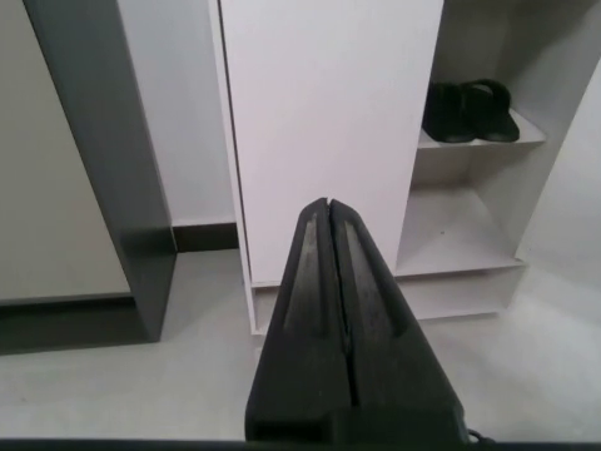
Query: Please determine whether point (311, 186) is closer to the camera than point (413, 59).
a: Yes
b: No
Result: b
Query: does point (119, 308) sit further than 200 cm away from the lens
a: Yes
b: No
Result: b
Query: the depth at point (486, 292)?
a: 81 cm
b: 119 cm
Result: a
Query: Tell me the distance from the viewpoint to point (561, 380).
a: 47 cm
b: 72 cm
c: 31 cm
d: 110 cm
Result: b
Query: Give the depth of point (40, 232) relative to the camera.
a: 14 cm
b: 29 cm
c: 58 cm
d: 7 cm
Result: c
